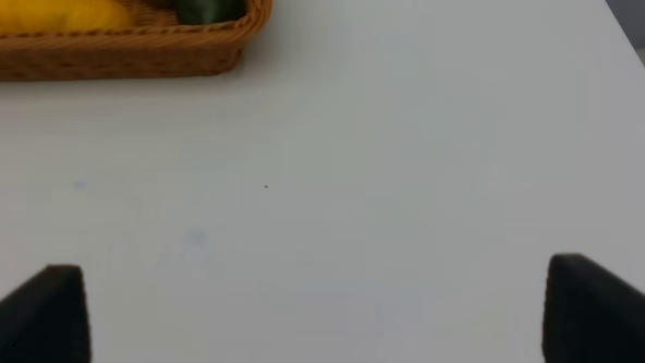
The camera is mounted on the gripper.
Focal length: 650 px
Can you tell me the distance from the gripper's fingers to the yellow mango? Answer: Around 17.4 inches
